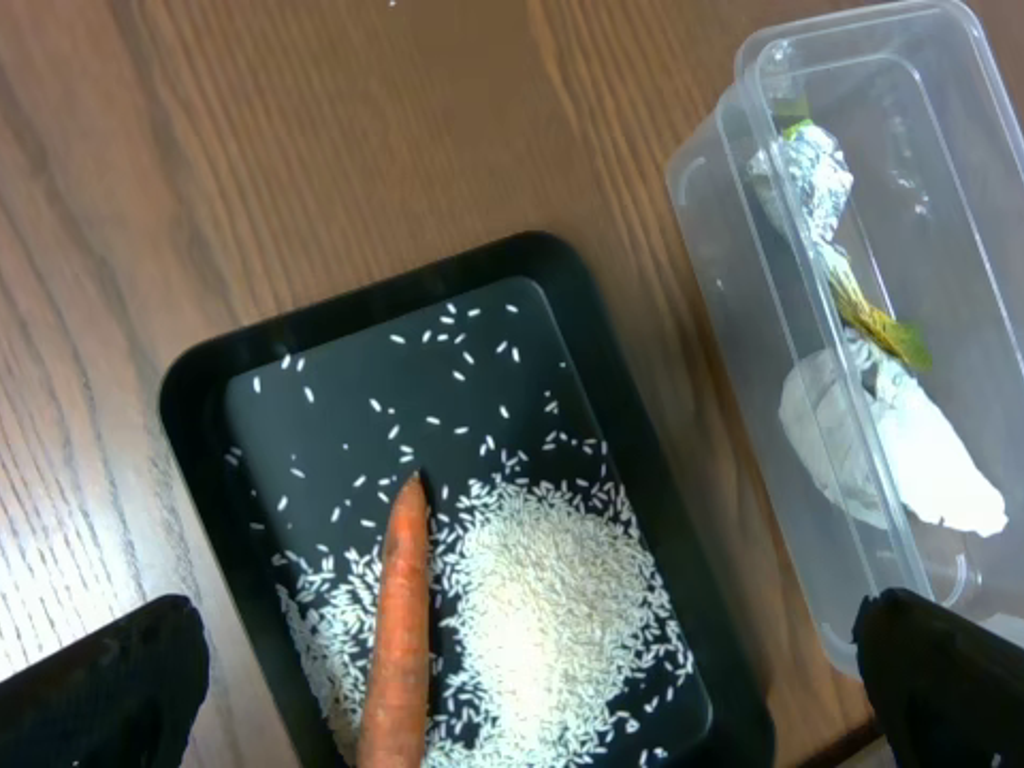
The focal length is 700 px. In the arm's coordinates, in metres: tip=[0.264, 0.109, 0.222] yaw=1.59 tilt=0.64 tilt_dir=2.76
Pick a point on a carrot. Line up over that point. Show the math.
Carrot: pixel (397, 694)
Spot straight below the gripper: (383, 517)
Offset right in the picture ≈ 0.007 m
Offset up in the picture ≈ -0.071 m
Picture right, in the arm's axes = (cos(yaw), sin(yaw)) = (cos(1.59), sin(1.59)) = (-0.019, 1.000)
Picture up, in the arm's axes = (-sin(yaw), cos(yaw)) = (-1.000, -0.019)
Move = offset right × picture right + offset up × picture up = 0.007 × (-0.019, 1.000) + (-0.071) × (-1.000, -0.019) = (0.071, 0.008) m
New position = tip + move = (0.264, 0.109) + (0.071, 0.008) = (0.335, 0.117) m
Distance to move = √(0.071² + 0.008²) = 0.071 m
Lined up before the move (within 0.02 m)? 0.071 ≥ 0.02, so no
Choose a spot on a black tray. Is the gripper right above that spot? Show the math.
Black tray: pixel (321, 436)
Spot straight below the gripper: (383, 517)
Offset right in the picture ≈ -0.029 m
Offset up in the picture ≈ 0.036 m
Picture right, in the arm's axes = (cos(yaw), sin(yaw)) = (cos(1.59), sin(1.59)) = (-0.019, 1.000)
Picture up, in the arm's axes = (-sin(yaw), cos(yaw)) = (-1.000, -0.019)
Move = offset right × picture right + offset up × picture up = -0.029 × (-0.019, 1.000) + 0.036 × (-1.000, -0.019) = (-0.035, -0.030) m
New position = tip + move = (0.264, 0.109) + (-0.035, -0.030) = (0.229, 0.079) m
Distance to move = √((-0.035)² + (-0.030)²) = 0.046 m
Lined up (within 0.02 m)? 0.046 ≥ 0.02, so no
